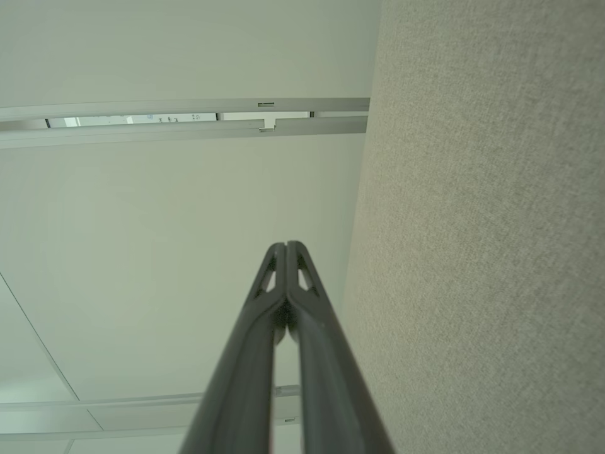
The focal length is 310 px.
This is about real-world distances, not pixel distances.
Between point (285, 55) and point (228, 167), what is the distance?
27.1cm

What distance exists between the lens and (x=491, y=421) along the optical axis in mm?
187

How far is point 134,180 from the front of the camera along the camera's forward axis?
70.7 centimetres

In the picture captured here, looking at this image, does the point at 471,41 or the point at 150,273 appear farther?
the point at 150,273

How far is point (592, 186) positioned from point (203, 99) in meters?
0.667

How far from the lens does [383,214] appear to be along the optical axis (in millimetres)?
328

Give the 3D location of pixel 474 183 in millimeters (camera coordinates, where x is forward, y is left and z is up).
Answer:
(192, -102, 26)

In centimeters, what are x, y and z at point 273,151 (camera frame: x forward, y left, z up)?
(72.0, 6.7, 17.7)

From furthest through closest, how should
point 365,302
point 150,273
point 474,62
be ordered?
point 150,273 > point 365,302 > point 474,62

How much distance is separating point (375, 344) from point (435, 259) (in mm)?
169

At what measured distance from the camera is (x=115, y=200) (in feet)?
2.377

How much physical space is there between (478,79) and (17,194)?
932 mm

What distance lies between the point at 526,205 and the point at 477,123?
5.9 centimetres

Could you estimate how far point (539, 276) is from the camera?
0.498ft

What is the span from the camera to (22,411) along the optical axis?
104.5cm

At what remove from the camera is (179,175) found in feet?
2.358

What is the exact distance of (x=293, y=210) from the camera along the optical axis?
80.6cm

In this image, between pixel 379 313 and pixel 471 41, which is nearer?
pixel 471 41

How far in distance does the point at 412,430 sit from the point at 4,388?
4.631 ft

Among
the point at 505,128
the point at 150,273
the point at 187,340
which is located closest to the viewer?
the point at 505,128

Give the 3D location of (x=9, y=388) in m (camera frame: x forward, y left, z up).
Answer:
(0.984, 1.042, -0.579)

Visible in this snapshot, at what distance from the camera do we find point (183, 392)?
1122 mm
